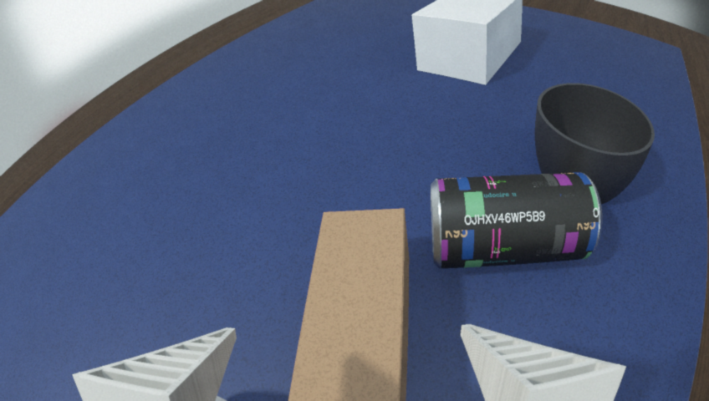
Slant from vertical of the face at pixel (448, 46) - 0 degrees
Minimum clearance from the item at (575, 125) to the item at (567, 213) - 0.3 inches
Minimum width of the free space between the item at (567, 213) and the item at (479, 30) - 9.1 inches
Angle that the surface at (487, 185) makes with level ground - 8 degrees
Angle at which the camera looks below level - 45 degrees
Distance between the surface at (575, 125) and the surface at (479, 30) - 6.7 inches
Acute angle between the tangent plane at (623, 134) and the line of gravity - 9 degrees
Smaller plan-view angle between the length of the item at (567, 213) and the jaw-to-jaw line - 7 degrees
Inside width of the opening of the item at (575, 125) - 4.2 inches
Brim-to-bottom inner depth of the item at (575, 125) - 2.5 inches
